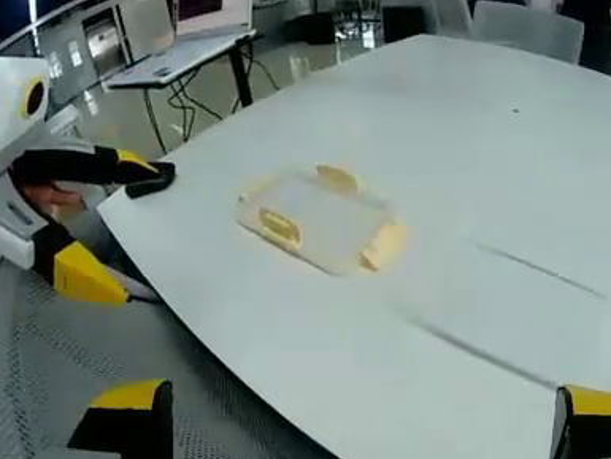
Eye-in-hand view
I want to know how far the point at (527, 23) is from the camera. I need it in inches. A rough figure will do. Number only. 33
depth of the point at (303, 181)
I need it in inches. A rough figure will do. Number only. 17
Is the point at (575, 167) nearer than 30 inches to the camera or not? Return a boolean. true
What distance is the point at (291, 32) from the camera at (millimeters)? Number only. 4494
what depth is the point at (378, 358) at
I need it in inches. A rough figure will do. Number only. 9
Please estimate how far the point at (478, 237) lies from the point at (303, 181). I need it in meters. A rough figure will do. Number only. 0.22
